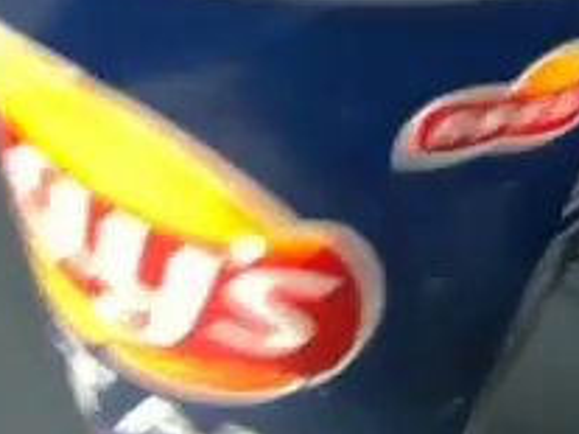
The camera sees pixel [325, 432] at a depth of 98mm.
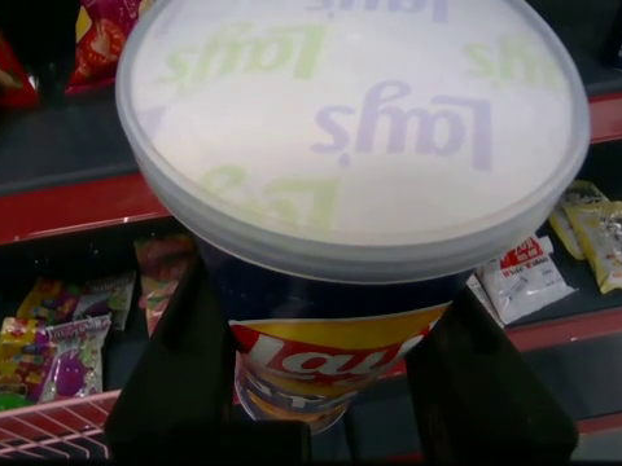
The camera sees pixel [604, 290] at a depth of 719mm.
